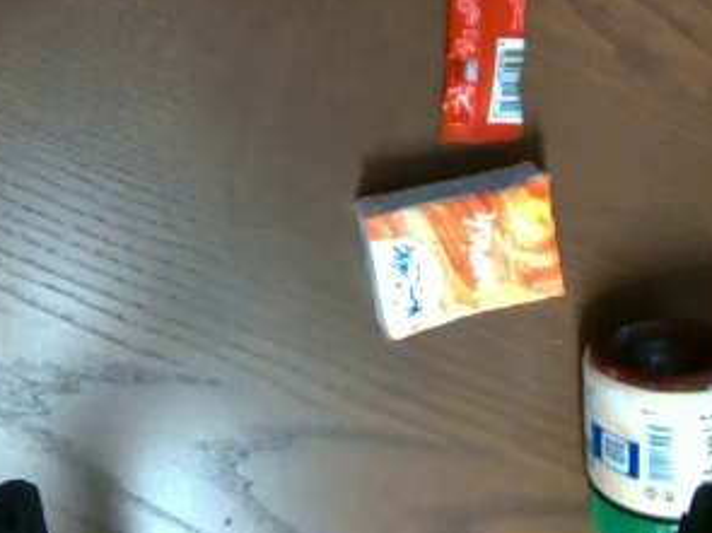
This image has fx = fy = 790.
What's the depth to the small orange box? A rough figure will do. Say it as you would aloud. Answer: Twenty-nine centimetres.
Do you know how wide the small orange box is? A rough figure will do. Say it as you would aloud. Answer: Seven centimetres.
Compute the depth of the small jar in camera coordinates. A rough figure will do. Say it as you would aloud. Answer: Thirty centimetres.
